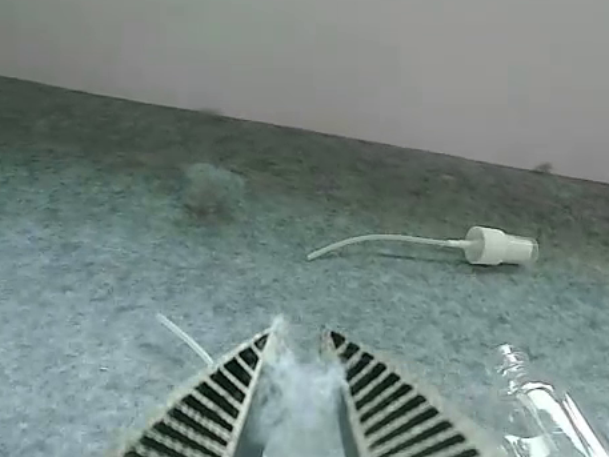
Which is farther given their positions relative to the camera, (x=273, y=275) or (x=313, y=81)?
(x=313, y=81)

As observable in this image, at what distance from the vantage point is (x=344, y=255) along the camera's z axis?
352 millimetres

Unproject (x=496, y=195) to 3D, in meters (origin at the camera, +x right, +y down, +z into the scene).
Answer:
(0.143, -0.025, 0.447)

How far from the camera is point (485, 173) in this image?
470mm

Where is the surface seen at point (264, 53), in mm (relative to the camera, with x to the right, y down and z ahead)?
(-29, -125, 438)

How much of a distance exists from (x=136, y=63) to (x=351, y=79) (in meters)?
0.156

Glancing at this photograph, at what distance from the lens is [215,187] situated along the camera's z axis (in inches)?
13.45

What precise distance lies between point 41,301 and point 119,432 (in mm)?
81

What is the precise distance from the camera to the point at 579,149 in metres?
0.485

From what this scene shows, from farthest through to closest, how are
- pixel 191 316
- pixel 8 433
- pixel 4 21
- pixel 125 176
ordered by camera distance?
1. pixel 4 21
2. pixel 125 176
3. pixel 191 316
4. pixel 8 433

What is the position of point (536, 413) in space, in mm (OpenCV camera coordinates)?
(110, 88, 281)

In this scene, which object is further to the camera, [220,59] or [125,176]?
[220,59]

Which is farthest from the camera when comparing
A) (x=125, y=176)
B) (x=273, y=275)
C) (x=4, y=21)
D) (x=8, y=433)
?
(x=4, y=21)

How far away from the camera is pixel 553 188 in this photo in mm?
472

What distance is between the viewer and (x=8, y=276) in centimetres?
28.8

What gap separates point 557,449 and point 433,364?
0.066 meters

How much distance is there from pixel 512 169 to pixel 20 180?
1.170ft

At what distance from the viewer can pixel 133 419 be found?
9.37 inches

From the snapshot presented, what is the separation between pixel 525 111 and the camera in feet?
1.525

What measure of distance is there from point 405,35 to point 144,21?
0.182 m

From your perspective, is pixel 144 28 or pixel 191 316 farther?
pixel 144 28

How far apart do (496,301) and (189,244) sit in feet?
0.583

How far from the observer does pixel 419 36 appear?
1.416 feet
